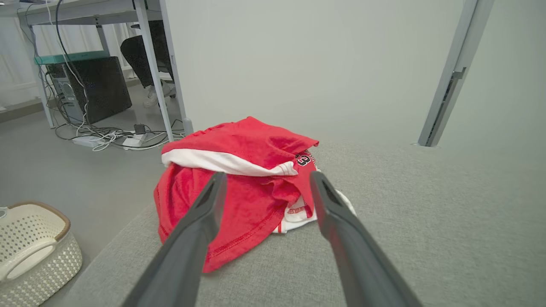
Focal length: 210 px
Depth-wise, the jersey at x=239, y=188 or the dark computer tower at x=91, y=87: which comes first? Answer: The jersey is closer to the camera.
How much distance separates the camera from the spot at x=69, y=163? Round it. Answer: 118cm or so.
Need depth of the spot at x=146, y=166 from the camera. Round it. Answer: Approximately 117cm.
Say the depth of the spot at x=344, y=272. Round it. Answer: It's 7cm away.
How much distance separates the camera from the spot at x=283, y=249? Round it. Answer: I'd say 22cm.
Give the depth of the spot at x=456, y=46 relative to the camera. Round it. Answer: Roughly 60cm from the viewpoint.
